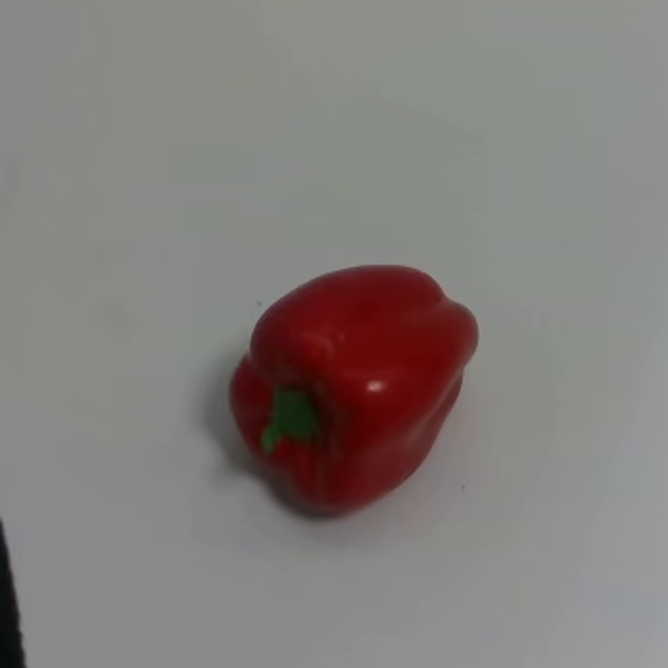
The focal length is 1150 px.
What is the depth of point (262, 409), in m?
0.394
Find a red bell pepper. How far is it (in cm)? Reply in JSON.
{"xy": [357, 388], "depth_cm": 36.7}
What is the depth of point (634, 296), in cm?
48.6
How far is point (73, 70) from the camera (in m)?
0.552
